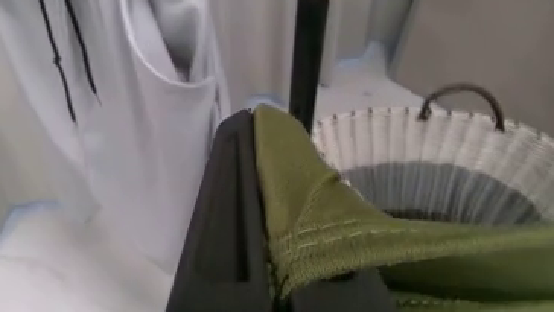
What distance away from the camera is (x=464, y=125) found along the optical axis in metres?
0.980

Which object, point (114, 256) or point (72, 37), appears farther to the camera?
point (114, 256)

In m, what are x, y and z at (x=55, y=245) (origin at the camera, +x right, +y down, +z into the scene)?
(-0.575, 0.234, 1.221)

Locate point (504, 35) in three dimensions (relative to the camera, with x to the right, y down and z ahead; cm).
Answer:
(64.3, -34.6, 148.5)

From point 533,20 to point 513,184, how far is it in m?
0.639

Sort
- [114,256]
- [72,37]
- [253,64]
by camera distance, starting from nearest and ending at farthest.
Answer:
[72,37] → [114,256] → [253,64]

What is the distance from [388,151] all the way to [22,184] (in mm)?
953

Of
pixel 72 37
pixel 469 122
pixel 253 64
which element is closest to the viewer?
pixel 72 37

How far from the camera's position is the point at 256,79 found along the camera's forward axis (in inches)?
64.31

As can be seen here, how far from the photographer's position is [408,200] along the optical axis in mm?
1153

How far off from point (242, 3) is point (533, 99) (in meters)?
0.877

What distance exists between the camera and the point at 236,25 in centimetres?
143.9

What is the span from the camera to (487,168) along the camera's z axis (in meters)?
1.001

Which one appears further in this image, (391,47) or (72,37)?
(391,47)

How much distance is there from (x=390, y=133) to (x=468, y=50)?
718 mm

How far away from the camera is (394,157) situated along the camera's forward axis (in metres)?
1.075

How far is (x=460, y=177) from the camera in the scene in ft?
3.452

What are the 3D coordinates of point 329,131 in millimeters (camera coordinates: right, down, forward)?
(100, -50, 1006)

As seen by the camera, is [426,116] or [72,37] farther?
[426,116]

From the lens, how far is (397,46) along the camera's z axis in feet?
5.818

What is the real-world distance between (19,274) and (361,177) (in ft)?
2.799

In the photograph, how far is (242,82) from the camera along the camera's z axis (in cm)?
160.8

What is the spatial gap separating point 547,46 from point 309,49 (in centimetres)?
95.8
